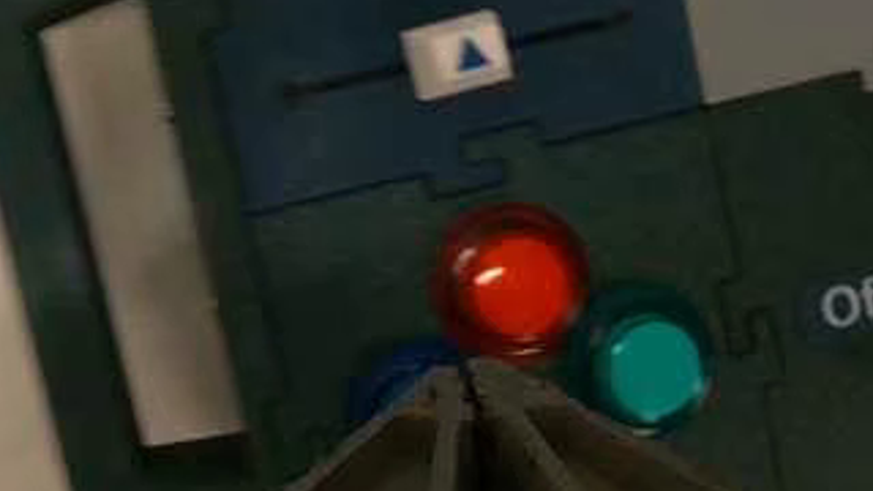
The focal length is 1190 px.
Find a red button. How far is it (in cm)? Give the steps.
Pixel: (508, 279)
Opposite edges: (436, 267), (587, 295)
Size in pixels = √((587 − 436)² + (295 − 267)²) = 154 px
Physical size ≈ 3.1 cm
Depth = focal length × physical size ÷ size in pixels = 1190 × 3.1 ÷ 154 = 24.0 cm
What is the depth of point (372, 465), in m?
0.105
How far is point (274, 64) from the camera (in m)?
0.238
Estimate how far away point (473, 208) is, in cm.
24.7
